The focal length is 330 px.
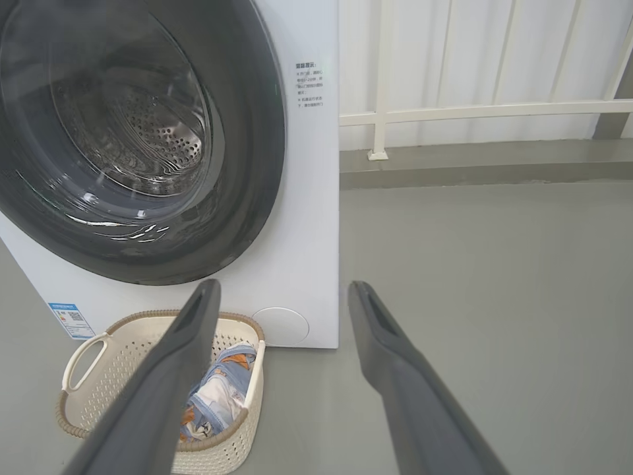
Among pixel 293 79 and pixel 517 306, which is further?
pixel 517 306

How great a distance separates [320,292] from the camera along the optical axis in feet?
1.776

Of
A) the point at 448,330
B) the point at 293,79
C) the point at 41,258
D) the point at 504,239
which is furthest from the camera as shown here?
the point at 504,239

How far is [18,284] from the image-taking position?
2.809 feet

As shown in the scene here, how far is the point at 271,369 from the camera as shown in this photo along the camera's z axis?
23.64 inches

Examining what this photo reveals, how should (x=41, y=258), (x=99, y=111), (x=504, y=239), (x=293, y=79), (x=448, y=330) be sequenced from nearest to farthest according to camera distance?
(x=293, y=79) → (x=99, y=111) → (x=41, y=258) → (x=448, y=330) → (x=504, y=239)

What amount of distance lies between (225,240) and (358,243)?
1.914 feet

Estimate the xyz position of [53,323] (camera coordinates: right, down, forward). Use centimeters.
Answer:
(-66.2, 21.4, 71.4)

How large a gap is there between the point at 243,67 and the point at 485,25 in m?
1.165

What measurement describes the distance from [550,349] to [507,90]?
3.225 ft

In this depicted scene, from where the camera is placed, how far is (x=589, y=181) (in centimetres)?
123.0

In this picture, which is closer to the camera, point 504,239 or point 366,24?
point 504,239

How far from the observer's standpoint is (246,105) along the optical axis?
354 millimetres

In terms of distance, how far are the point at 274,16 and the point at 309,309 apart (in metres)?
0.416

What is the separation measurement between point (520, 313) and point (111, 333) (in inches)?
31.75

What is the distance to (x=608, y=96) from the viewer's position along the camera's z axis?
124.3cm

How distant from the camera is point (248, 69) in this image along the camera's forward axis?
0.330 m

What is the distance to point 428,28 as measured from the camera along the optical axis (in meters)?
1.180

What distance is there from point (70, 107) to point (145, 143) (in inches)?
4.68

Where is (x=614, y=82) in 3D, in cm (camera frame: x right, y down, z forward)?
(101.0, -52.4, 122.0)

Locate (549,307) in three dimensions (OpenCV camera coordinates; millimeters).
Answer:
(487, 149, 725)

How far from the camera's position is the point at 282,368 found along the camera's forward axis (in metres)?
0.606
